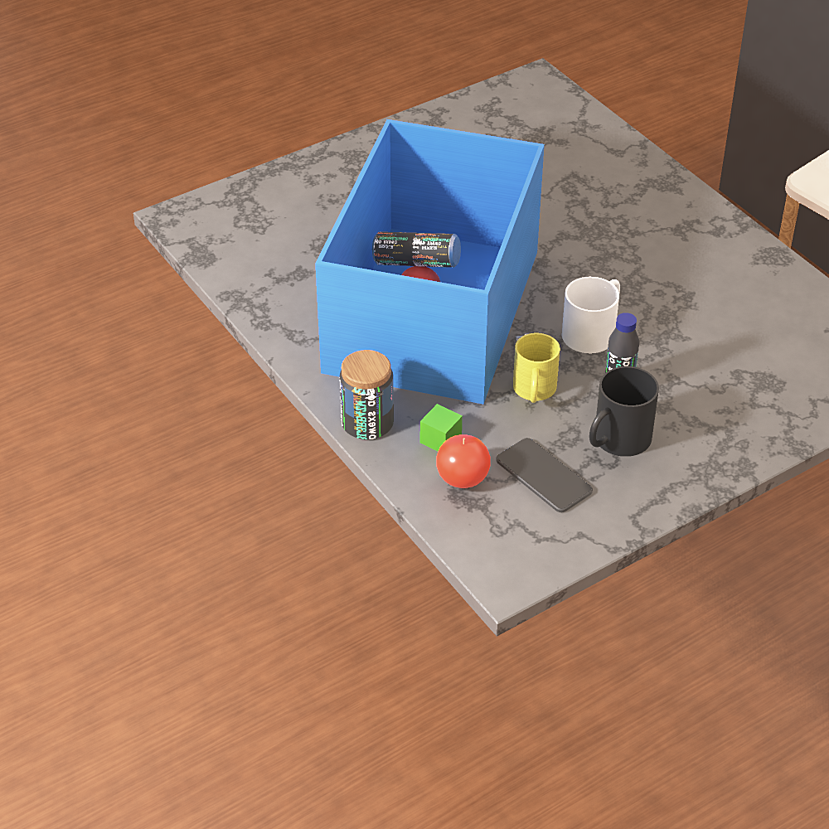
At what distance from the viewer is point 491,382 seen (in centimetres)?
264.6

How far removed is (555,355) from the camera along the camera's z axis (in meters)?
2.58

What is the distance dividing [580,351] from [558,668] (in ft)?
2.41

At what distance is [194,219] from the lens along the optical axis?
2938 millimetres

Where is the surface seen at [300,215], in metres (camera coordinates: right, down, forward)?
(-0.196, -0.343, 2.946)

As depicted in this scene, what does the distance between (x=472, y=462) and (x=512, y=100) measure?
1.00m

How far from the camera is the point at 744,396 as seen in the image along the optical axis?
262.5 cm

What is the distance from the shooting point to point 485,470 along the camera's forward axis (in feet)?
8.05

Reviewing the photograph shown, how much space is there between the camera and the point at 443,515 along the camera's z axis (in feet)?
8.04

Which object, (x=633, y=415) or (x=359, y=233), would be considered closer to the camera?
(x=633, y=415)

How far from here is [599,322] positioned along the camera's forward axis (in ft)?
8.70

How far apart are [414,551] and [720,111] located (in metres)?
1.71

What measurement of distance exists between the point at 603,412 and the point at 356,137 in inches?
35.22

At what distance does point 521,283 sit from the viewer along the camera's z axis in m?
2.77

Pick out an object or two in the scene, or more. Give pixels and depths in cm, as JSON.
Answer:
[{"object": "can", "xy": [416, 249], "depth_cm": 269.7}, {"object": "block", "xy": [439, 427], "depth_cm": 251.3}]

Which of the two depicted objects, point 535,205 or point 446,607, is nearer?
point 535,205

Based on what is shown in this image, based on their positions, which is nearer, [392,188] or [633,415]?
[633,415]

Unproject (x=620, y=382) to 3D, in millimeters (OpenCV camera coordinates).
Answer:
(306, -47, 2541)
